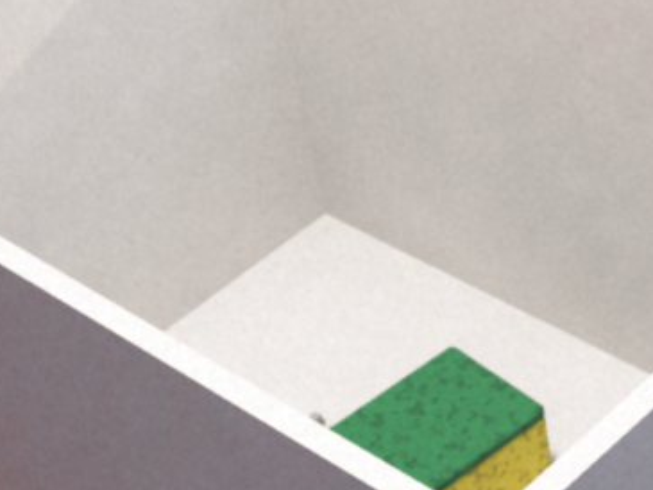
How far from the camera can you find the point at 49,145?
84.9 centimetres

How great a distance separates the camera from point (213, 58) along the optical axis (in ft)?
2.95

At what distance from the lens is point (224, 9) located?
0.89m

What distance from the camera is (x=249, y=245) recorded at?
0.96 meters

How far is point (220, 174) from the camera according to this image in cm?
92.8

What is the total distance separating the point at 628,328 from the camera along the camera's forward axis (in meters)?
0.85

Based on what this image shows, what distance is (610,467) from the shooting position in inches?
20.86

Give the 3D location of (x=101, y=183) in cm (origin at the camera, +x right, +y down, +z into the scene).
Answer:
(-9.9, -2.7, 87.8)

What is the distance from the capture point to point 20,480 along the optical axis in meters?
0.74

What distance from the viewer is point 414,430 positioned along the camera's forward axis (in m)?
0.80
